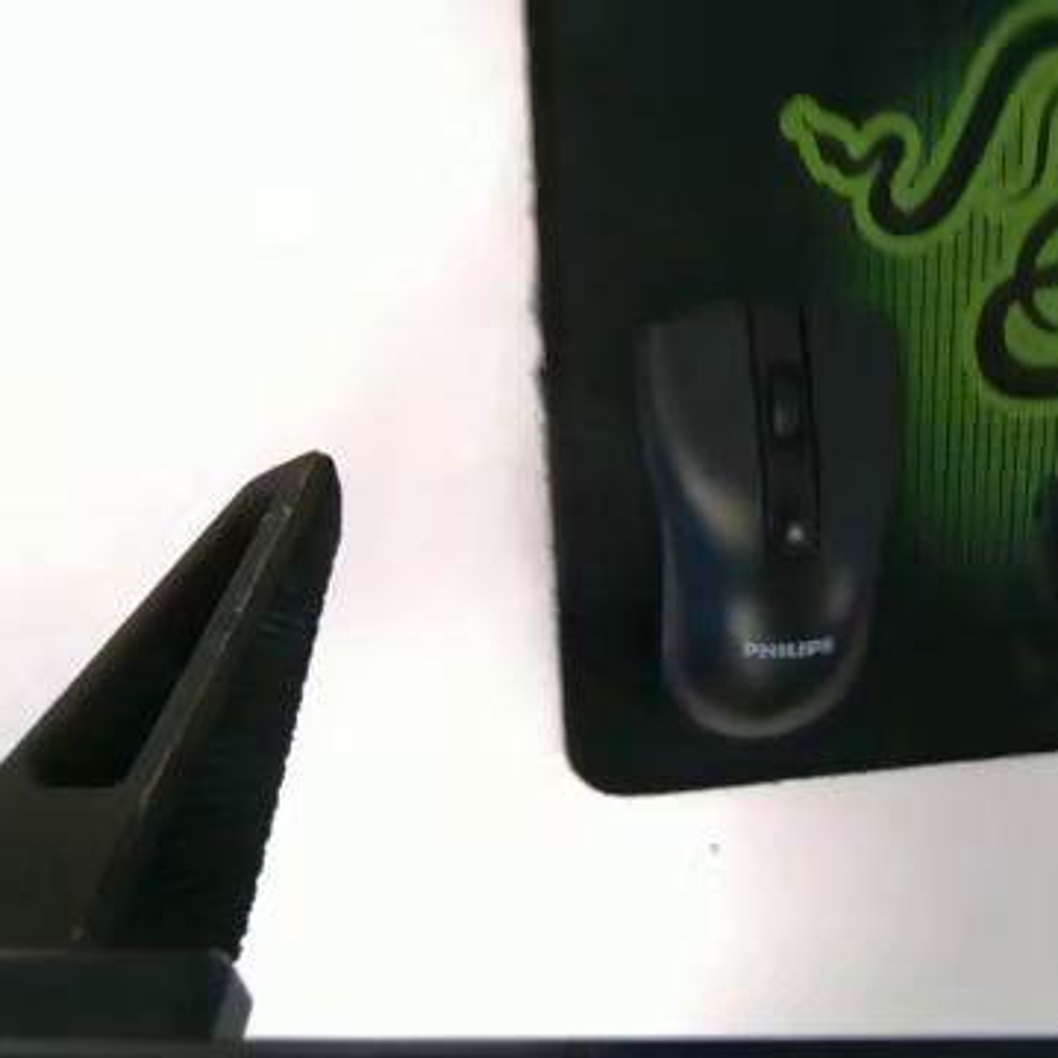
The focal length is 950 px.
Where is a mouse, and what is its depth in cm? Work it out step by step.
Location: (771, 401)
Edge pixels: (769, 304), (769, 736)
Size in the image = 736 - 304 = 432 px
Real size: about 11.0 cm
Distance from the camera = focal length * real size / size in the image = 950 * 11.0 / 432 = 24.2 cm
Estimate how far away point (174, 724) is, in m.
0.080
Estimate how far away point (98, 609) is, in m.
0.227
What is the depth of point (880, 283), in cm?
22.4
